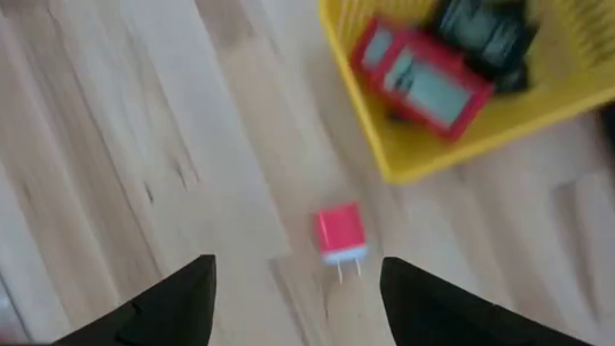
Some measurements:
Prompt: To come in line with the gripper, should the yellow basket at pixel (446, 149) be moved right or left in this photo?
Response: Left.

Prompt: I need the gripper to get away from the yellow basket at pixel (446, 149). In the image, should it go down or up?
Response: Down.

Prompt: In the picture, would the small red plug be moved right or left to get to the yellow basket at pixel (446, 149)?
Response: Right.

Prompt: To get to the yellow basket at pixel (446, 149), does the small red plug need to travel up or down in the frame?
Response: Up.

